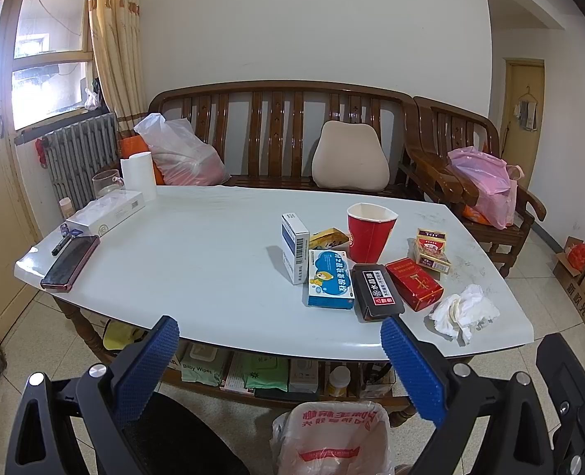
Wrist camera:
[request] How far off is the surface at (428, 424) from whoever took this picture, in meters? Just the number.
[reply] 0.552
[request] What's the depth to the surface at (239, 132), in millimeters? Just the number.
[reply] 1451
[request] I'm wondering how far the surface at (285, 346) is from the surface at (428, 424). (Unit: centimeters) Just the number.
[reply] 69.7
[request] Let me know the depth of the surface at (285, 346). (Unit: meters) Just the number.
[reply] 0.276
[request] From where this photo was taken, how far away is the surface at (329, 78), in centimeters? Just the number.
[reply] 129.4
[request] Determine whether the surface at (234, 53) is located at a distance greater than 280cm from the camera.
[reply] no
